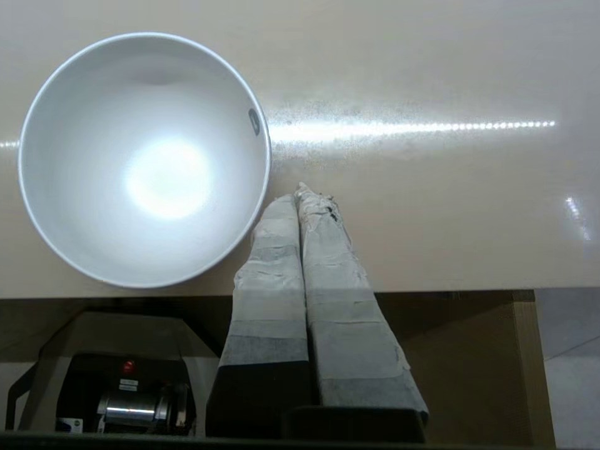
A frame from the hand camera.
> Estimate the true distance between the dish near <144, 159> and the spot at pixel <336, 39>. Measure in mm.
approx. 133 millimeters
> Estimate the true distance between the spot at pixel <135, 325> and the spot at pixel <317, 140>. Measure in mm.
approx. 867 millimeters
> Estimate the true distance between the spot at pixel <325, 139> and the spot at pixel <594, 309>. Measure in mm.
approx. 1378 millimeters
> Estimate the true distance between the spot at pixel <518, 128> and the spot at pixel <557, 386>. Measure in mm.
approx. 1331 millimeters
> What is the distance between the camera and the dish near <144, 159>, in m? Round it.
approx. 0.22 meters
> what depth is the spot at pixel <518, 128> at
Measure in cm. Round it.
approx. 24 centimeters
